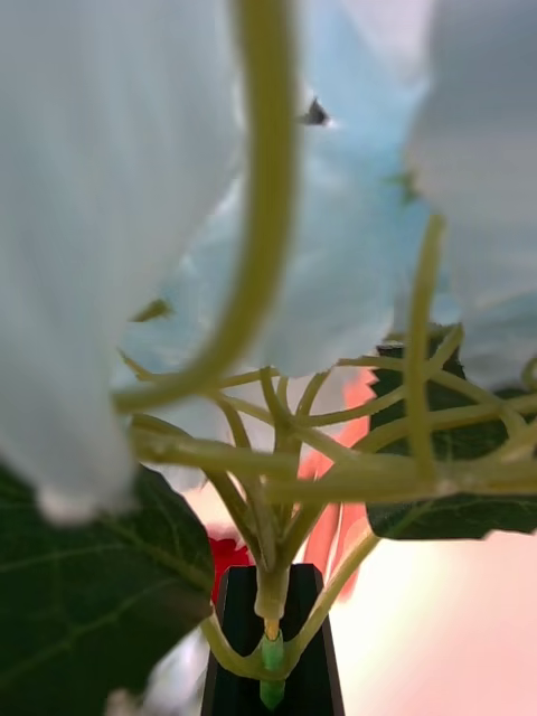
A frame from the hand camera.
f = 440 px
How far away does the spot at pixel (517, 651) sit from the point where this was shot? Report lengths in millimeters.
333 millimeters
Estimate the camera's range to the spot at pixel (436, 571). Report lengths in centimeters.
38.3 centimeters
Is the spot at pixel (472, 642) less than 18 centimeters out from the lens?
no
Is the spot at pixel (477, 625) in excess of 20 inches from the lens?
no
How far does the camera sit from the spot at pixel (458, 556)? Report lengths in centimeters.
38.6 centimeters
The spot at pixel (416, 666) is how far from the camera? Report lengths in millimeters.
345 millimeters
